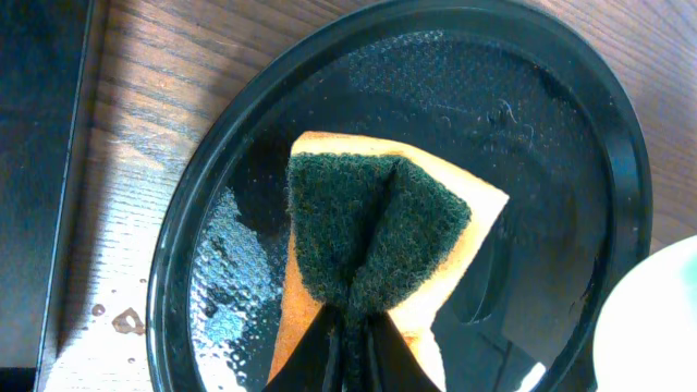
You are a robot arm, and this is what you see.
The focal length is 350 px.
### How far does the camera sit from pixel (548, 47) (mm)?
223 mm.

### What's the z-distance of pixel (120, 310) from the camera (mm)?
181 mm.

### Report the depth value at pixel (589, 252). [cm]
29.0 cm.

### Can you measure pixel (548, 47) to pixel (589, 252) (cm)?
17.2 cm.

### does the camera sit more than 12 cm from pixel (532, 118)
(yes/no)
Yes.

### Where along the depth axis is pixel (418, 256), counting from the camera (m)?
0.085 m.

